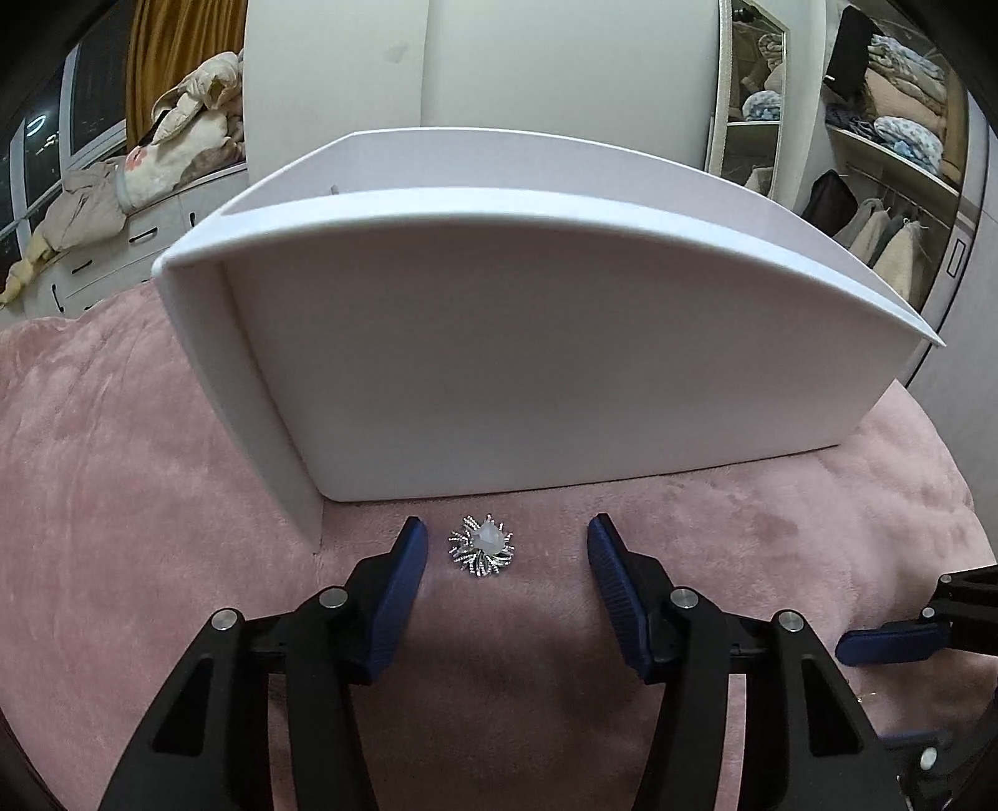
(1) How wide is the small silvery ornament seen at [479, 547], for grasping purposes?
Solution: roughly 1.8 centimeters
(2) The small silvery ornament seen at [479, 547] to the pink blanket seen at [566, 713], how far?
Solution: 5.6 centimeters
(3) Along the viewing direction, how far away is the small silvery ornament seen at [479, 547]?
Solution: That's 11.1 centimeters.
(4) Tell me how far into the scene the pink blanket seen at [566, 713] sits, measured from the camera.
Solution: Roughly 8.1 centimeters from the viewpoint.
